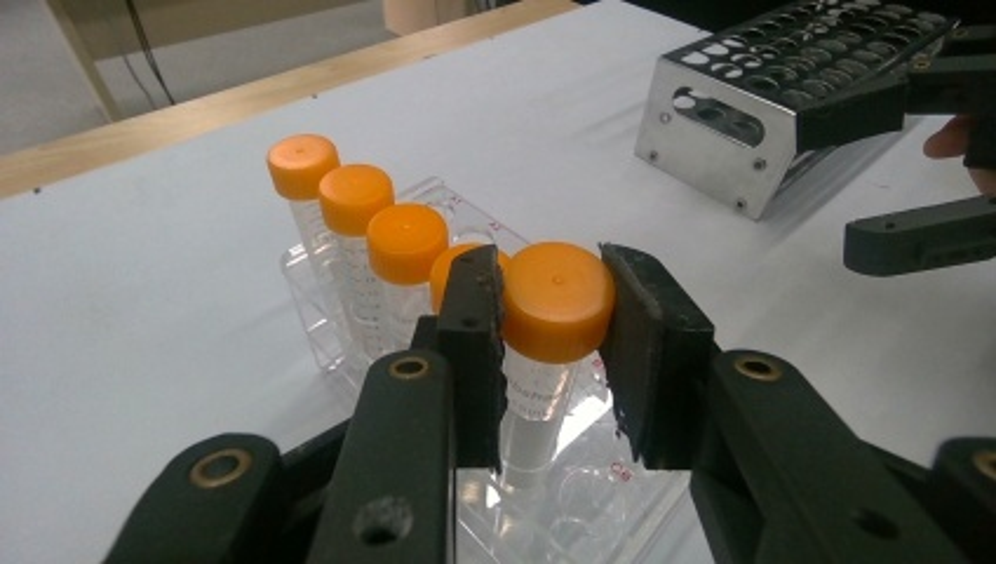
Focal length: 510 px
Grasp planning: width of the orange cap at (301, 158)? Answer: Approximately 19mm.
